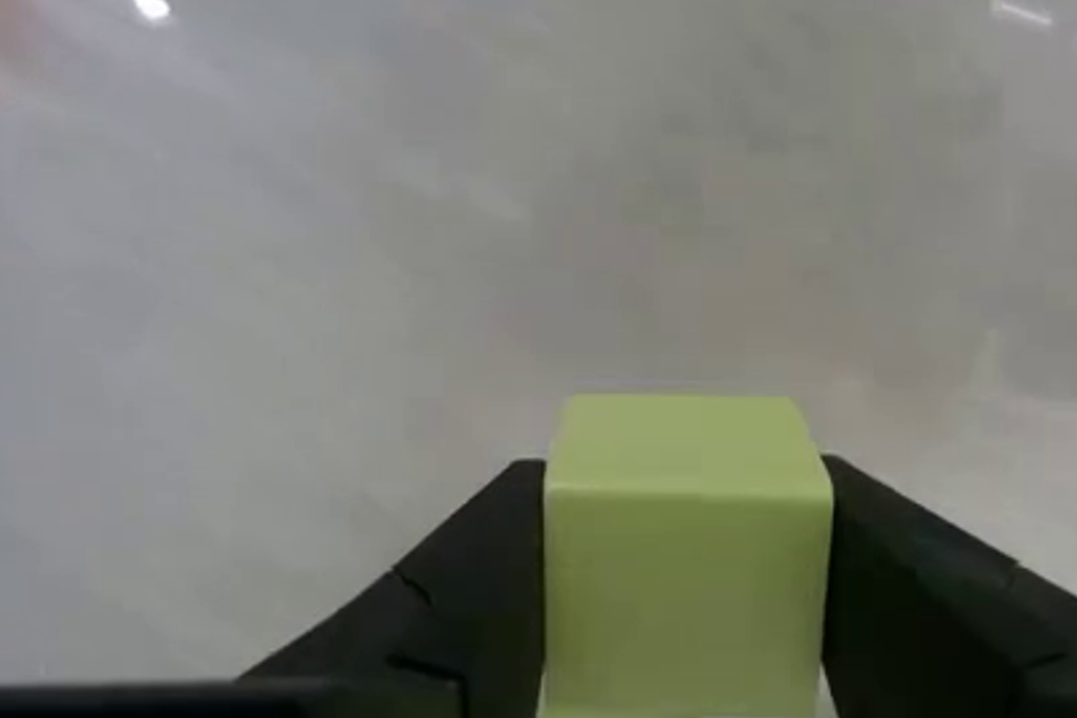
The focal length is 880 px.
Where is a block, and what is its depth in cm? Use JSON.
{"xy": [684, 475], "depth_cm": 9.2}
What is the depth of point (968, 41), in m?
0.131
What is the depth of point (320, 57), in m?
0.154
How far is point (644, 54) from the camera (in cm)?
14.2
